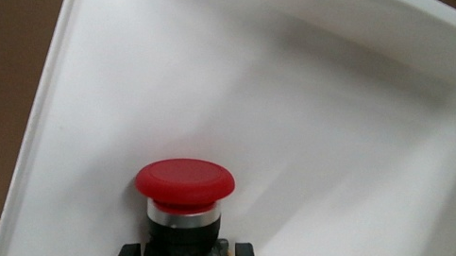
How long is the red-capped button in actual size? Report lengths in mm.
38

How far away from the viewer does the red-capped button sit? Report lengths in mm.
137

